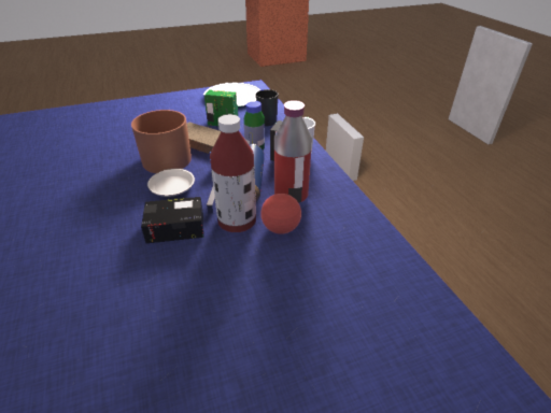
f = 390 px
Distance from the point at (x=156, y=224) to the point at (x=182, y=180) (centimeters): 16.9
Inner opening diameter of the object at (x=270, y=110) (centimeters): 5.1
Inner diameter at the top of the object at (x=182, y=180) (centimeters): 8.0
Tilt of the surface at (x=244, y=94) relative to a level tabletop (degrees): 2
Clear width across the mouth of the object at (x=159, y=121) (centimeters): 9.7
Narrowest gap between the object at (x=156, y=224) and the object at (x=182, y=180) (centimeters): 4.5
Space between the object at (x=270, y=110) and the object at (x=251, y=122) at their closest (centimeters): 7.8
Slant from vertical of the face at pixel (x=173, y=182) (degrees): 90
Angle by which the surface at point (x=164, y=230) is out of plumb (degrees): 0
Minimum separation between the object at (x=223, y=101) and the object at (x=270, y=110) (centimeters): 4.2
